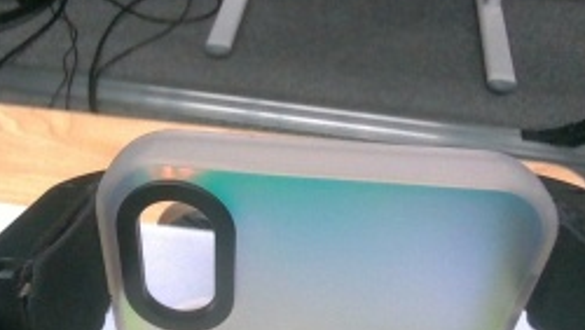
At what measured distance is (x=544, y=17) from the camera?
5.222 feet

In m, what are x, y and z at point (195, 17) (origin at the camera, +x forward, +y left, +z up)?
(1.475, 0.285, 0.430)

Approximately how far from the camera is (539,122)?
130.4 cm

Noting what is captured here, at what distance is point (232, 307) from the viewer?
0.264ft

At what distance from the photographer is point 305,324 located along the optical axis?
0.083 meters

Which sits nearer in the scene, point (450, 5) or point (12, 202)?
point (12, 202)

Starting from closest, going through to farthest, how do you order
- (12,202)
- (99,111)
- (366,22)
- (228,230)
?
(228,230), (12,202), (99,111), (366,22)

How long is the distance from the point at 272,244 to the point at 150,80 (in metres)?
1.298

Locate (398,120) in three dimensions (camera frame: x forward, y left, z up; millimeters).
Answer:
(1263, -257, 108)

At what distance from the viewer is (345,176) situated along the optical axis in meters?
0.071

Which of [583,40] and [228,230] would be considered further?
[583,40]

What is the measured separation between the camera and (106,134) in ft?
1.124

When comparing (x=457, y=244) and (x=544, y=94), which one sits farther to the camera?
(x=544, y=94)

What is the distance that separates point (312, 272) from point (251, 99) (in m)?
1.218

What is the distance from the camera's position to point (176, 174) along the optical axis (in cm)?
7.0

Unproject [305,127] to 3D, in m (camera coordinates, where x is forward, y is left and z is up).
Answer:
(1.229, -0.029, 0.089)

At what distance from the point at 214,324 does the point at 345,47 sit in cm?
140.5

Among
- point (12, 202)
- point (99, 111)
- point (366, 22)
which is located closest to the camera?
point (12, 202)

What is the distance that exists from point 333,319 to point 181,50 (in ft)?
4.524

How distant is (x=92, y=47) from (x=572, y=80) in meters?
1.301

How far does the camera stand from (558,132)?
1225 mm

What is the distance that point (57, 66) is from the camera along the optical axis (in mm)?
1311

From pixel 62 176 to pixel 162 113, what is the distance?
3.073ft
